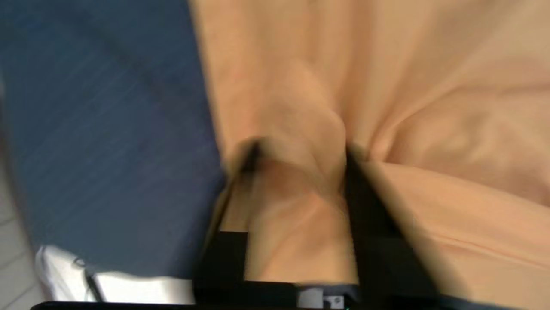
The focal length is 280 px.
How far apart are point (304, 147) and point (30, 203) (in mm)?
171

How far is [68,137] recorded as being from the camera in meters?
0.153

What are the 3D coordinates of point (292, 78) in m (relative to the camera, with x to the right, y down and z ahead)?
(0.008, -0.039, 0.136)

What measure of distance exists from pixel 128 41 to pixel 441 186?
172 mm

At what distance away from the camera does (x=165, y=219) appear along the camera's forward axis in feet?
0.552

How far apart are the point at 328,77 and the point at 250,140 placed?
4.9cm

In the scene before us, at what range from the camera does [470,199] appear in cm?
14.3

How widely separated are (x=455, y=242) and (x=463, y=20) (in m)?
0.109

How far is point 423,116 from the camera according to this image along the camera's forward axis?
0.135 meters

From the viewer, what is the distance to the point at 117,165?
0.514 ft

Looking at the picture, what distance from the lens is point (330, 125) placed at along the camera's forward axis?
136mm

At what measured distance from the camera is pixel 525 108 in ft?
0.424

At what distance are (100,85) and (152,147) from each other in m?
0.040

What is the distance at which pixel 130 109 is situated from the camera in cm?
14.5

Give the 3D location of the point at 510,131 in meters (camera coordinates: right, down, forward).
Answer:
(0.111, -0.013, 0.131)

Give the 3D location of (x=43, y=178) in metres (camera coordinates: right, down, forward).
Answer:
(-0.136, 0.012, 0.163)

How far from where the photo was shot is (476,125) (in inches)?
5.23

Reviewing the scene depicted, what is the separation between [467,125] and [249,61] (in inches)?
4.31
